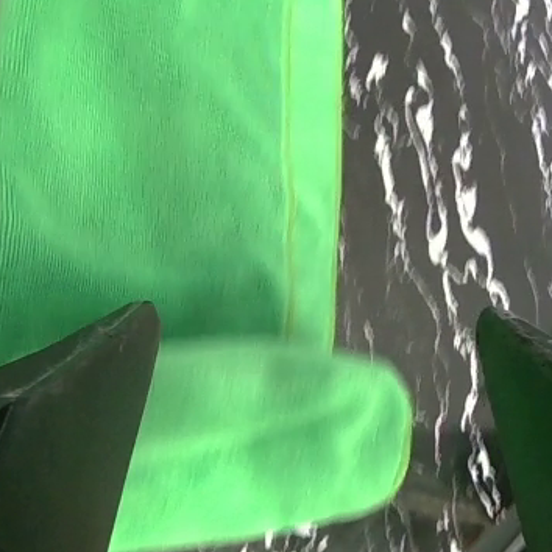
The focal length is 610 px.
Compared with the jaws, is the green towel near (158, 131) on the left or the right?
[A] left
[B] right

A

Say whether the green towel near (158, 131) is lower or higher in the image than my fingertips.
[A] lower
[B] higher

B

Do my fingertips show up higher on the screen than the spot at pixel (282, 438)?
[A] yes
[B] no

A

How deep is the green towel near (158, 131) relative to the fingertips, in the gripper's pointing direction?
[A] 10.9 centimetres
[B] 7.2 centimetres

A

